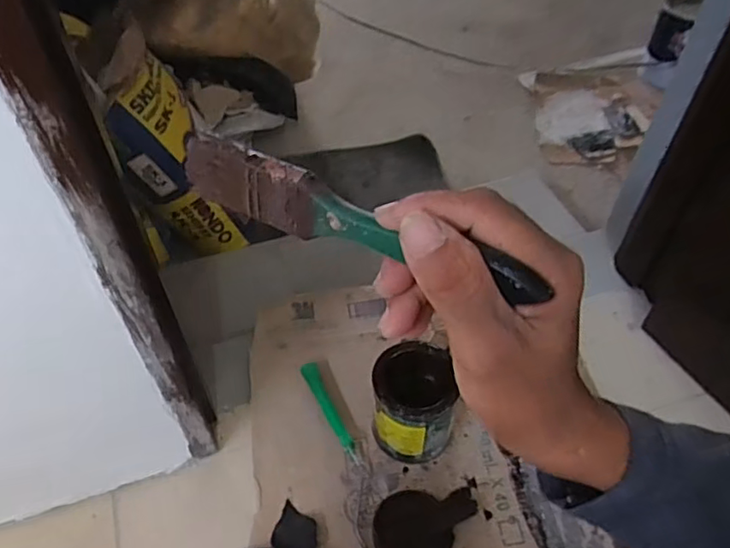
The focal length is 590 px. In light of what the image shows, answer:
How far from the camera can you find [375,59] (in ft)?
6.563

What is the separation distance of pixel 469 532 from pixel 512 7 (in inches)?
72.32

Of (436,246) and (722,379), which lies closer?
(436,246)

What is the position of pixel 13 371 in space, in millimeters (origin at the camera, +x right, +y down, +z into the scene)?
(-437, 121, 704)

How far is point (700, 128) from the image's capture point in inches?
30.39

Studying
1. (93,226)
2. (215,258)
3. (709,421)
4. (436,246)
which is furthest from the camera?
(215,258)

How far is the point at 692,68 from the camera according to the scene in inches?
29.66

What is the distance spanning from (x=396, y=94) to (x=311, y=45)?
45.4 centimetres

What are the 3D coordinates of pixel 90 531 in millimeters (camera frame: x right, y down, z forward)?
(-348, 325, 722)

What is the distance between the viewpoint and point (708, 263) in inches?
33.08

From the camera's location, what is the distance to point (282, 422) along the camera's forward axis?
0.812 meters

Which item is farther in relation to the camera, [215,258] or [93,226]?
[215,258]

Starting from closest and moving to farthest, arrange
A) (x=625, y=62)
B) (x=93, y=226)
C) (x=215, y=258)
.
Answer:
(x=93, y=226) → (x=215, y=258) → (x=625, y=62)

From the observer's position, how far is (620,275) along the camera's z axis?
100.8cm

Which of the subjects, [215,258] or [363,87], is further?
[363,87]

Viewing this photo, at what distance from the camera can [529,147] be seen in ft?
5.169

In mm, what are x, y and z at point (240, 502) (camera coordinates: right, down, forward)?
(-161, 294, 747)

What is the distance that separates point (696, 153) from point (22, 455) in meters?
0.947

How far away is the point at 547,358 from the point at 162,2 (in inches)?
50.04

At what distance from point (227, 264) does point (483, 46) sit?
1408 mm

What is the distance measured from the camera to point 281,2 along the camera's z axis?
4.733 feet

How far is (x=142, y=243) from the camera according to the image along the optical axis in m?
0.531

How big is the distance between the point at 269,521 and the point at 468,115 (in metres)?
1.267
